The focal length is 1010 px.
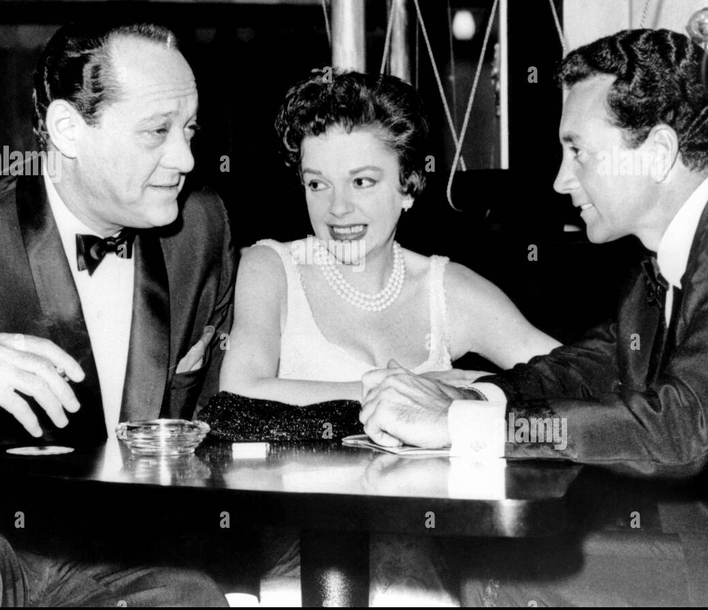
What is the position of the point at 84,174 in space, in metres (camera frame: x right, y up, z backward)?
(-0.63, 0.31, -2.36)

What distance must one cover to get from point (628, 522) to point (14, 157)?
2.18 meters

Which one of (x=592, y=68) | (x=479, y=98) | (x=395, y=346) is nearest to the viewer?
(x=592, y=68)

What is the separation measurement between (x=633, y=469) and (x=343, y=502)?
57cm

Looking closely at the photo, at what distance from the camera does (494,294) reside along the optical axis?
105 inches

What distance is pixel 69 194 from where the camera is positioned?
7.77ft

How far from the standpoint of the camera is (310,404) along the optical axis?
207cm

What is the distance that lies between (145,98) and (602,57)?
40.3 inches

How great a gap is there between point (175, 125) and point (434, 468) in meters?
1.11

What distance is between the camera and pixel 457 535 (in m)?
1.43

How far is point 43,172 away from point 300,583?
1123mm

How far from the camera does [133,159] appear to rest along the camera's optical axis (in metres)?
2.35

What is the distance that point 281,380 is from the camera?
2.35 meters

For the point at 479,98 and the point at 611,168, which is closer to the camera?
the point at 611,168

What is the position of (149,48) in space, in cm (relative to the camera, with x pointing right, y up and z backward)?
(-47, 59, -233)

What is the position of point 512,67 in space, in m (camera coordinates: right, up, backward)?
(0.46, 0.69, -2.96)

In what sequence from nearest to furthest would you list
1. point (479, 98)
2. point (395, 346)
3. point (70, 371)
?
point (70, 371), point (395, 346), point (479, 98)

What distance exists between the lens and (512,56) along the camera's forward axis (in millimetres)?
2972

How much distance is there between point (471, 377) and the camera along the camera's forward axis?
7.49ft

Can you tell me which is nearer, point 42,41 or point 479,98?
point 479,98

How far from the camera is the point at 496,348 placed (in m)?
2.60

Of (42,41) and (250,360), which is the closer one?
(250,360)

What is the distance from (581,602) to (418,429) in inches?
20.0
